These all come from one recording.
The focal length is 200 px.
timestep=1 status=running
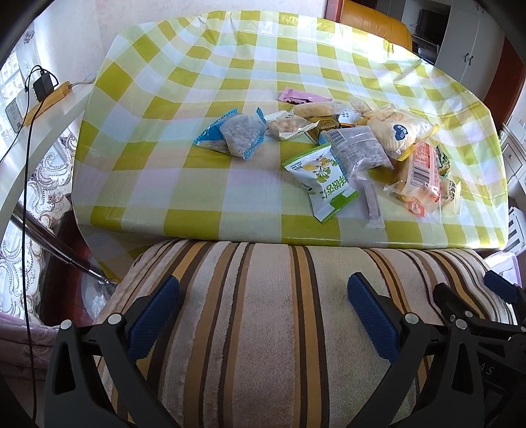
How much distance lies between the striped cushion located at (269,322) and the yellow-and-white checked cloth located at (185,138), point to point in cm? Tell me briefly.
Estimated: 25.1 cm.
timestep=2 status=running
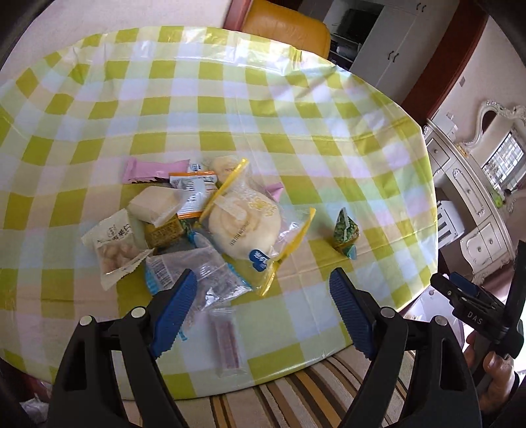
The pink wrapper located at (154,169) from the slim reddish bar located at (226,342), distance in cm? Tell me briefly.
20.9 cm or so.
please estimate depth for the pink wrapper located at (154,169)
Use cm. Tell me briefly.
Looks like 21.9 cm.
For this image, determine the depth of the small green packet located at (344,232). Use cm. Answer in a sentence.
The depth is 23.4 cm.
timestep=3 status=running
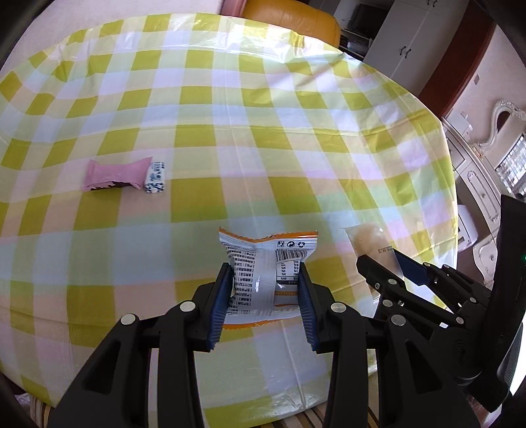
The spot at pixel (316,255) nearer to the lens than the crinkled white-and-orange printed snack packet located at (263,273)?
Nope
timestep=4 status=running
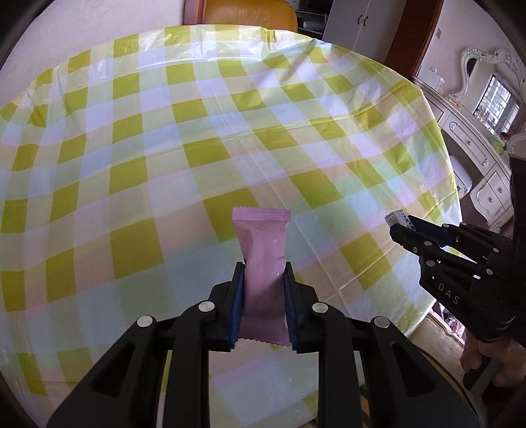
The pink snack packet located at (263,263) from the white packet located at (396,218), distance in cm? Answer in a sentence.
It comes to 14.2 cm.
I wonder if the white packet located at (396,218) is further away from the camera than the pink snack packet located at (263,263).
Yep
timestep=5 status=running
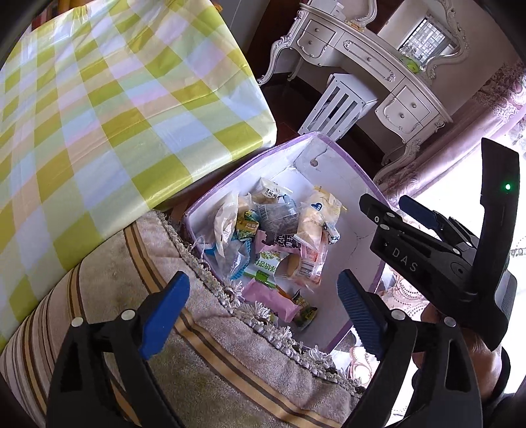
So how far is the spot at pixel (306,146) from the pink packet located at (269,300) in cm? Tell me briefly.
Just about 30.3 cm.
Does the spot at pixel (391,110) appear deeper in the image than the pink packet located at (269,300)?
Yep
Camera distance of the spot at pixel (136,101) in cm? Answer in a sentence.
Its depth is about 21.2 cm.
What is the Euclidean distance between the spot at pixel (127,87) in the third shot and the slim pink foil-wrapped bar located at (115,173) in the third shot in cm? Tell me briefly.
Straight line: 23.8 cm.
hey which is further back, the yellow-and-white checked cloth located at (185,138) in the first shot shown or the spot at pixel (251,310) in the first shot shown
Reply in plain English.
Farther: the yellow-and-white checked cloth located at (185,138) in the first shot shown
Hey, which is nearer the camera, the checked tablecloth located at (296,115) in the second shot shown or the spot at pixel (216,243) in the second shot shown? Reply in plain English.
Closer: the spot at pixel (216,243) in the second shot shown
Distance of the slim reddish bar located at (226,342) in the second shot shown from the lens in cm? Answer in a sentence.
The depth is 15.8 cm.
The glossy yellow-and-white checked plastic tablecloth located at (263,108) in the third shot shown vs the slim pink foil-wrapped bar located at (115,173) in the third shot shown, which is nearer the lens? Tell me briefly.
Going with the slim pink foil-wrapped bar.
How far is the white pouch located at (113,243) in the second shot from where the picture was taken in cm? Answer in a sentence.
It's 15.7 cm away.
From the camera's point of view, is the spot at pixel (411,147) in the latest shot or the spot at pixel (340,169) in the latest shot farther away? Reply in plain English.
The spot at pixel (411,147) in the latest shot, I'd say.
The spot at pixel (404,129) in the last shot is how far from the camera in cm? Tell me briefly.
Depth: 91.6 cm.
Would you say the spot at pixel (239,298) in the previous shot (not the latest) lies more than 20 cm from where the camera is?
Nope
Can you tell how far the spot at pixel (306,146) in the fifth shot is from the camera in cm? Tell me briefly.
Around 39.5 cm.
